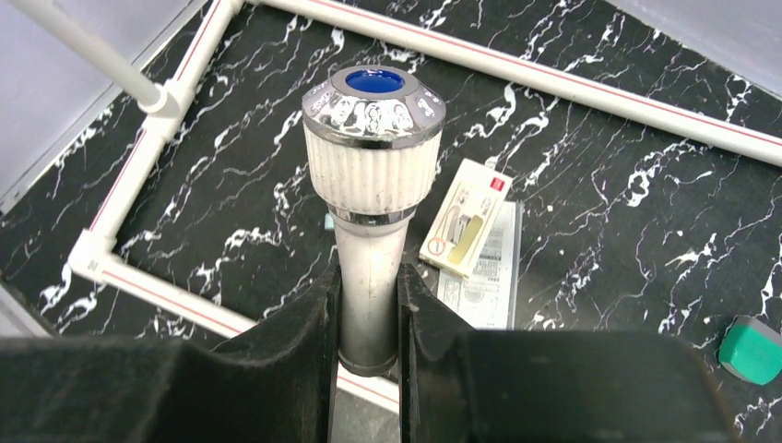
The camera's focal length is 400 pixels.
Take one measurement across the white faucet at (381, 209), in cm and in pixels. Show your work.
Physical span ≈ 9.5 cm
Opposite edges: (371, 64), (392, 366)
Span in pixels = √((392 - 371)² + (366 - 64)²) = 303 px
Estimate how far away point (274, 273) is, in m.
0.439
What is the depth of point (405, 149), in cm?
9.4
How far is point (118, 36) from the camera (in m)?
0.515
